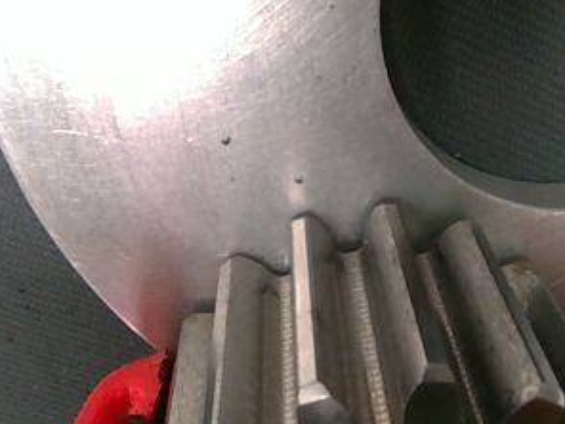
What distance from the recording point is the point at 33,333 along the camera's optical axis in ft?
0.35

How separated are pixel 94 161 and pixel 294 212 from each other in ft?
0.08

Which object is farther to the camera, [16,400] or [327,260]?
[16,400]

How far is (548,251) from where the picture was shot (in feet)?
0.30

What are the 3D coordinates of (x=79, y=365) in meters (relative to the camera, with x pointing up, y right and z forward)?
(-0.022, -0.030, 0.110)

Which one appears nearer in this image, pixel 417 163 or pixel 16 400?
pixel 417 163

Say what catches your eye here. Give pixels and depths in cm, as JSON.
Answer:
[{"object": "round brushed-metal disc", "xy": [159, 31], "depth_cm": 7.7}]

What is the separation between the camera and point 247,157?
0.08 m

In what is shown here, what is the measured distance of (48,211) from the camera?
0.291ft

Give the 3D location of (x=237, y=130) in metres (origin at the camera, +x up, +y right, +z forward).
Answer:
(0.009, -0.005, 0.082)

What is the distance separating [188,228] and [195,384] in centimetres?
1.8

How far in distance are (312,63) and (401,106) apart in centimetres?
1.5

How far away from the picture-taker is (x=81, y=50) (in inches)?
3.06

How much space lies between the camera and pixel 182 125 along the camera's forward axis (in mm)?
82

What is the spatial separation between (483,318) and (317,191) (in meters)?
0.02

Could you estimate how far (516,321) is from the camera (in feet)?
0.24

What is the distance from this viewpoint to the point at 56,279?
10.1 centimetres
